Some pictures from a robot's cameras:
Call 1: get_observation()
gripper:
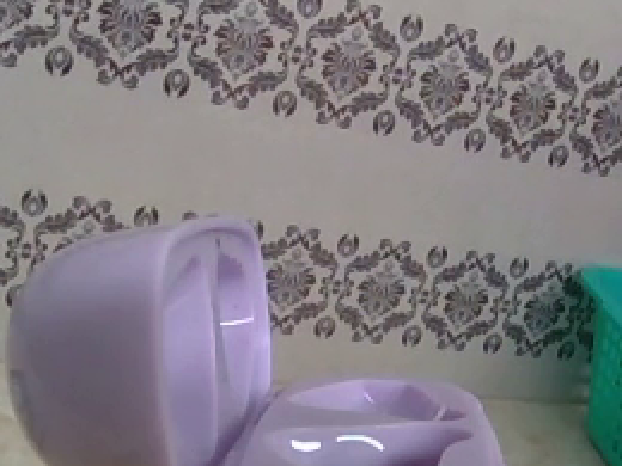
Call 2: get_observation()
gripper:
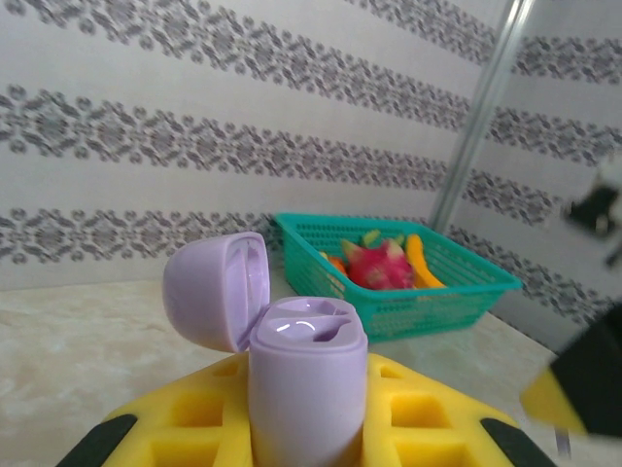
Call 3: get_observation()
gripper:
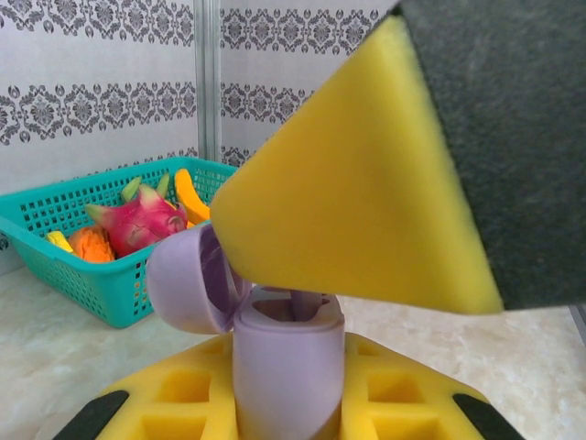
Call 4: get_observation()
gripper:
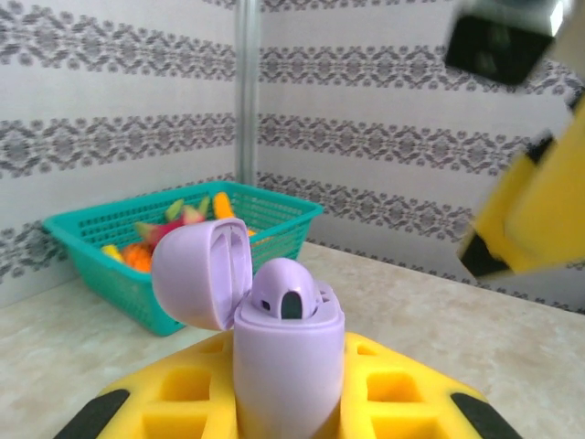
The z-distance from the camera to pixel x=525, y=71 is 6.3 inches.
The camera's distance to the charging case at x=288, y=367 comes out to 2.2 inches.
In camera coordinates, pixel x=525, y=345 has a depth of 17.6 inches.
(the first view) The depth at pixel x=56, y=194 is 19.8 inches.
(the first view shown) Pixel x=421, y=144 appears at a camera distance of 21.6 inches.
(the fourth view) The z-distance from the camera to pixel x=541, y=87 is 21.3 inches.
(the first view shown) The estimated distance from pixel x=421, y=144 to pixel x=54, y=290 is 19.3 inches.
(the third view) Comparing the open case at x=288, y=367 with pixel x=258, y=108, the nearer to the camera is the open case at x=288, y=367.
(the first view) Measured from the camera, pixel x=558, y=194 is 23.2 inches away.
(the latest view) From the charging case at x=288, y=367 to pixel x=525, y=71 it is 6.9 inches.
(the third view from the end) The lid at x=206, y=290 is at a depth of 2.6 inches.
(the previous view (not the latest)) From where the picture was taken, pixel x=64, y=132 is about 20.3 inches away.
